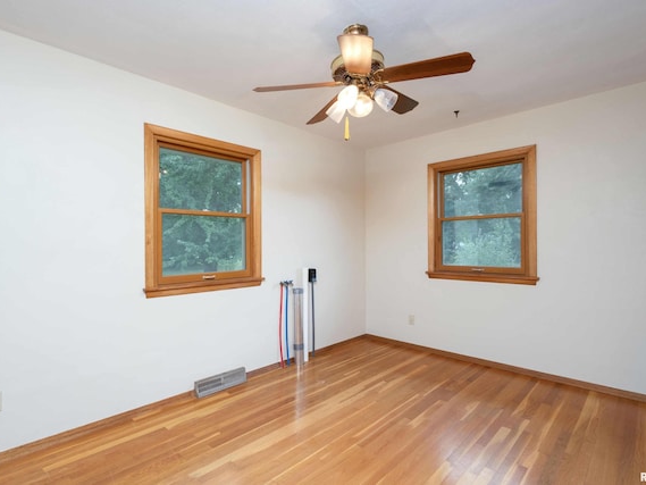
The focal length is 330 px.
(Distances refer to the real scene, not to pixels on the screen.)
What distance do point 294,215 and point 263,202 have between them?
45cm

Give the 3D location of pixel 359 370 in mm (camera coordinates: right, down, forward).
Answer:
(367, 1311, 3414)

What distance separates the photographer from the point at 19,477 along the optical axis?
1818 millimetres

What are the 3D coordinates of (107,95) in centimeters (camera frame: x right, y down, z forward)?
(-158, -107, 239)

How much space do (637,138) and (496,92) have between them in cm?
119

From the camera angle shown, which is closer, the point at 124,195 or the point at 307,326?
the point at 124,195

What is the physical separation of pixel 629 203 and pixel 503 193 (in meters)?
0.99

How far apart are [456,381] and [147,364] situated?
8.99 ft

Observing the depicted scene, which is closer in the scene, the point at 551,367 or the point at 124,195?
the point at 124,195

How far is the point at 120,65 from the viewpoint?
239 cm

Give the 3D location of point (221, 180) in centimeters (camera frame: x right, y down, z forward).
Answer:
(-97, -60, 315)

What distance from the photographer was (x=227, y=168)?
3.20 m

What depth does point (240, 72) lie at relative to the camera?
250 centimetres

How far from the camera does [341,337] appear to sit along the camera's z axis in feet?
14.1

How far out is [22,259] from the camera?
2.05m

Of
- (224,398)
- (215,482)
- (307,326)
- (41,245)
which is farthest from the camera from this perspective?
(307,326)

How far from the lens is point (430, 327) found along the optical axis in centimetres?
403

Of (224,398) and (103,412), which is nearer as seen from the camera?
(103,412)

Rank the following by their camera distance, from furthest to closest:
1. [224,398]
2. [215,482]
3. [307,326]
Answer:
[307,326], [224,398], [215,482]

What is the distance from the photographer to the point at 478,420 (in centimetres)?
247

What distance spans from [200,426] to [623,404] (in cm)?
331

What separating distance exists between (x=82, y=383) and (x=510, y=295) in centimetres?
379

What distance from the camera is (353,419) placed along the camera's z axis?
8.05 ft
